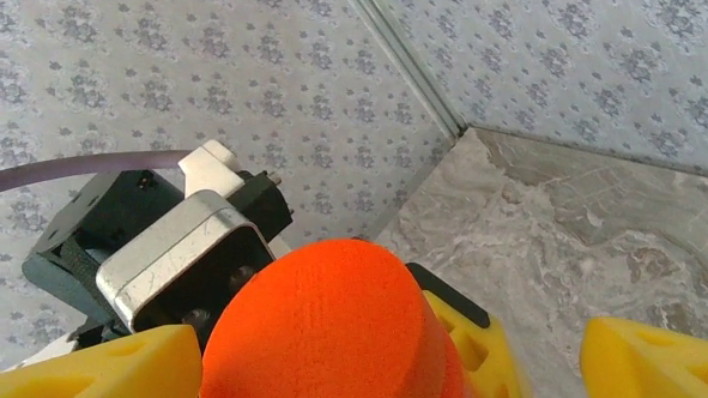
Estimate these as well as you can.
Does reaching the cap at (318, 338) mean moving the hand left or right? left
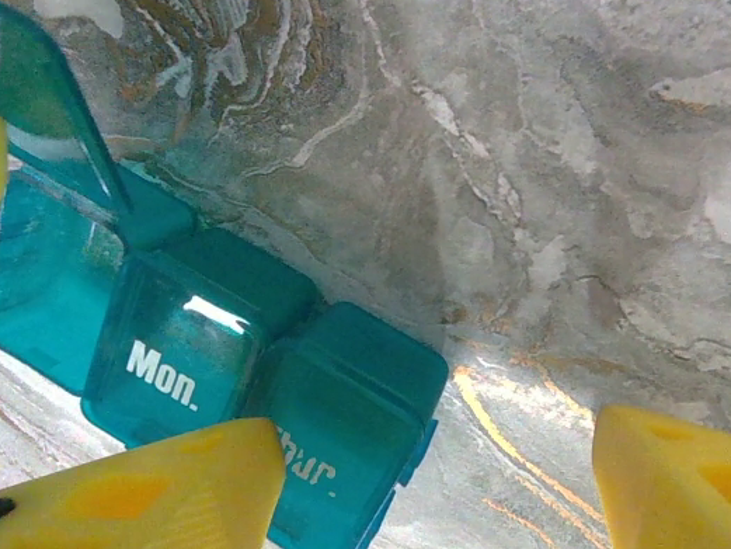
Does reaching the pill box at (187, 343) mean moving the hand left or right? left
